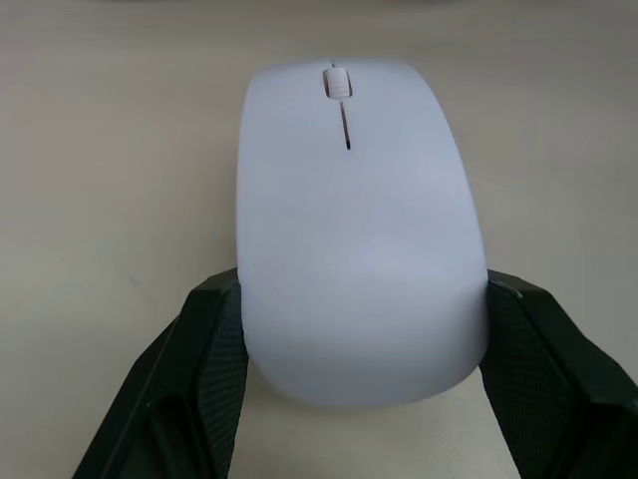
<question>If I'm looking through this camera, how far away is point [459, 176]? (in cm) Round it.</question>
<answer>About 10 cm.</answer>
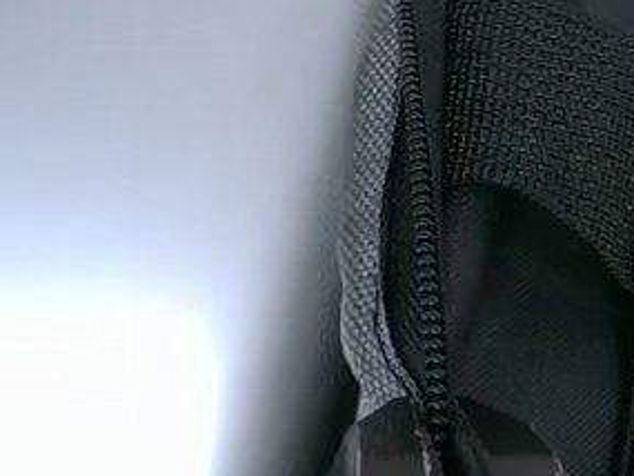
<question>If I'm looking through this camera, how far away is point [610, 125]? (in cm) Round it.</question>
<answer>About 12 cm.</answer>
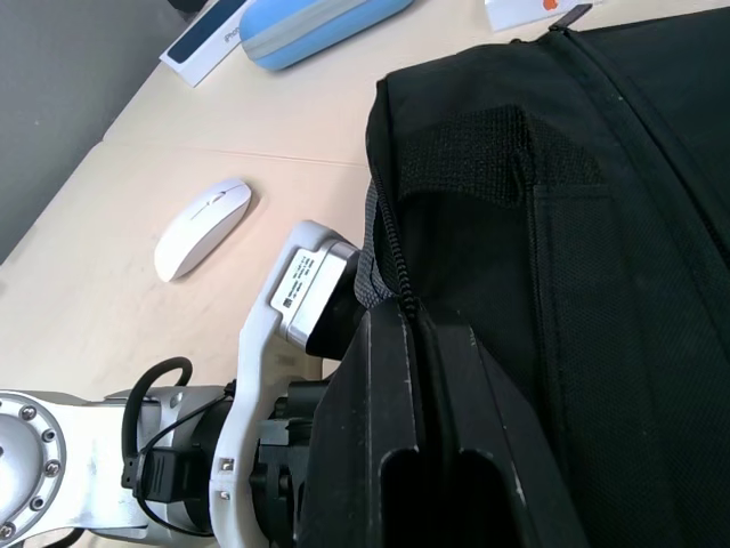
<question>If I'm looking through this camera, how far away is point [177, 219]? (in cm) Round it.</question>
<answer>About 41 cm.</answer>
